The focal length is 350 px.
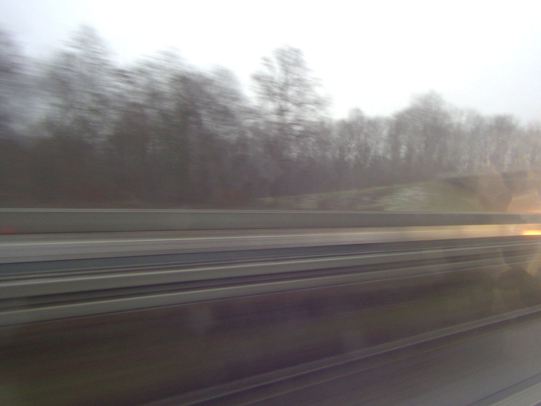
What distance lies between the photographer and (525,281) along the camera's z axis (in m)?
5.43

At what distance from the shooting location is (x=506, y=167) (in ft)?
132

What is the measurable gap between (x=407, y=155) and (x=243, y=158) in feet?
68.8

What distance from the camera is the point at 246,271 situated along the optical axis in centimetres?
355

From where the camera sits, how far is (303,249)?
456 centimetres

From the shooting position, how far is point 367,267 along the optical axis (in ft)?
14.0

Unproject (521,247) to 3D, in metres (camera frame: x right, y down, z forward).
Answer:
(4.59, 0.78, 5.95)

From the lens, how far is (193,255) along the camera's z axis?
3.82 m

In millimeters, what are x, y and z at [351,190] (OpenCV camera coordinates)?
(14905, -2190, 62305)

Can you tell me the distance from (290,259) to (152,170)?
104 feet

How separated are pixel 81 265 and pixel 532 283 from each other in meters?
6.46

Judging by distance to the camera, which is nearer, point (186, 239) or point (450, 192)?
point (186, 239)

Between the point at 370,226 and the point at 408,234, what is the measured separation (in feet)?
2.60

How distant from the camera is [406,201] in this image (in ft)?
134

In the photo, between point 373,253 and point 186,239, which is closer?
point 186,239

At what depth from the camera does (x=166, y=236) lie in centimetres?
354

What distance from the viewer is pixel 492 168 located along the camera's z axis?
41.7 metres

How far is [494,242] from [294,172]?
4912 centimetres

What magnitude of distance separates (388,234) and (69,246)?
373 cm

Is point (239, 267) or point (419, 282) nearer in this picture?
point (239, 267)

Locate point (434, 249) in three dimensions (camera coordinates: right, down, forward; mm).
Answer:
(2390, 652, 4846)

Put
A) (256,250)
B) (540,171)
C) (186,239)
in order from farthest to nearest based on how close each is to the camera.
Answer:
1. (540,171)
2. (256,250)
3. (186,239)

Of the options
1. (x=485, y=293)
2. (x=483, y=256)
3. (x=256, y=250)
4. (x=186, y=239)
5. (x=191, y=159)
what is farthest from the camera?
(x=191, y=159)
